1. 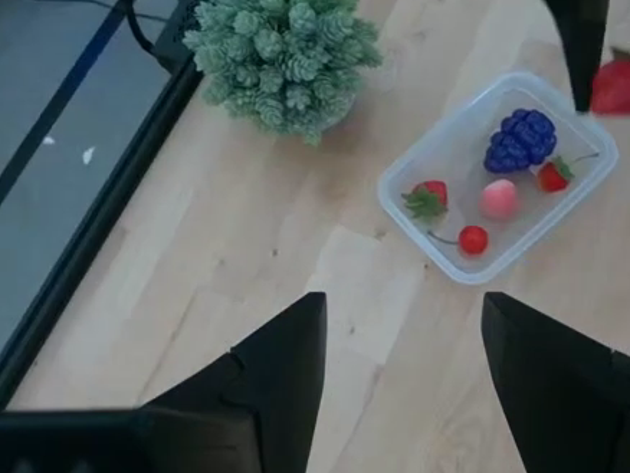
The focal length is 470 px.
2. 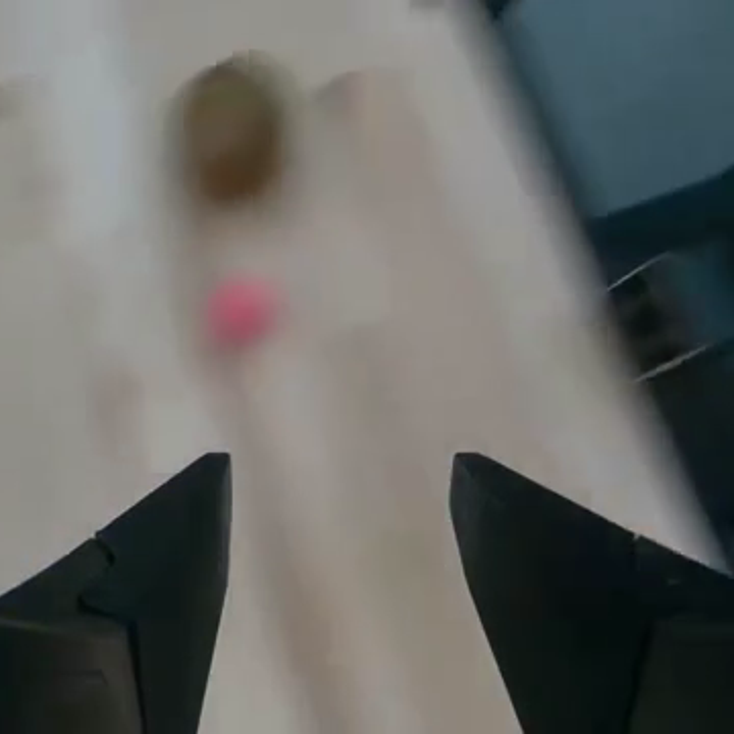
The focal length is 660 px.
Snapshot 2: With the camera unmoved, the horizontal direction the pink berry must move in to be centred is right.
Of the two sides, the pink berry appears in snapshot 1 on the right.
